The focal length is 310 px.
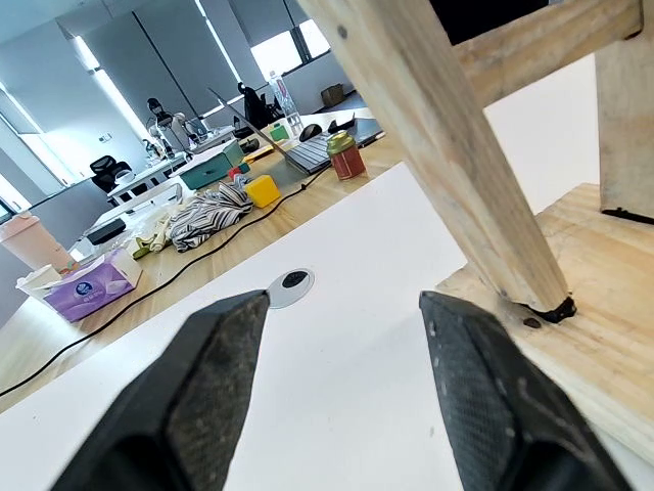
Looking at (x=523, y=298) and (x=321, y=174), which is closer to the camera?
(x=523, y=298)

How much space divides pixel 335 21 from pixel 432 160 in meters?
0.056

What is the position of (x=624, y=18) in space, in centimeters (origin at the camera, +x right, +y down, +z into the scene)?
(12.6, -10.9, 12.9)

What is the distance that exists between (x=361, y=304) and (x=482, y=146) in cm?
17.2

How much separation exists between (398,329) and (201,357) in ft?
0.594

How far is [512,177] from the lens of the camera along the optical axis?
4.64 inches

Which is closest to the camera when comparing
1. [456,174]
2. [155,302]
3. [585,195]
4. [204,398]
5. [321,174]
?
[204,398]

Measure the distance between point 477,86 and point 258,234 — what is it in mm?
445

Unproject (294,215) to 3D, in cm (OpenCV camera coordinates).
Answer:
(-7.1, -9.2, 52.3)

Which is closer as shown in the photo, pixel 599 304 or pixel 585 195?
pixel 599 304

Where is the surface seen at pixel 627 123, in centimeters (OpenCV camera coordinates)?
(15.1, -7.6, 15.9)

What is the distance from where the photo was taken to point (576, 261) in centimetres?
18.1

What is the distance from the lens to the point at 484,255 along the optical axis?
143 millimetres

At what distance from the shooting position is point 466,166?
0.112 m

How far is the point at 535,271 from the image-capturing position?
0.134 metres

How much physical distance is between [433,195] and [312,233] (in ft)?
0.915

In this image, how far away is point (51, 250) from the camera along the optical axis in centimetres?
73.3

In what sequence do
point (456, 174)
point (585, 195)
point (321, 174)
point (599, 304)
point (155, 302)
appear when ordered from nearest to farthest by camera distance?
point (456, 174)
point (599, 304)
point (585, 195)
point (155, 302)
point (321, 174)

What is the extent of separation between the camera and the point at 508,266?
135mm

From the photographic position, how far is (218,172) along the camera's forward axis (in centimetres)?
103.4

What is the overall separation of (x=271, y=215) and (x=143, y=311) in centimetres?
25.8

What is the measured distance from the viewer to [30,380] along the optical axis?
44.0 centimetres

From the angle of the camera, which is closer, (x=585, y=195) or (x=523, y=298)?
(x=523, y=298)
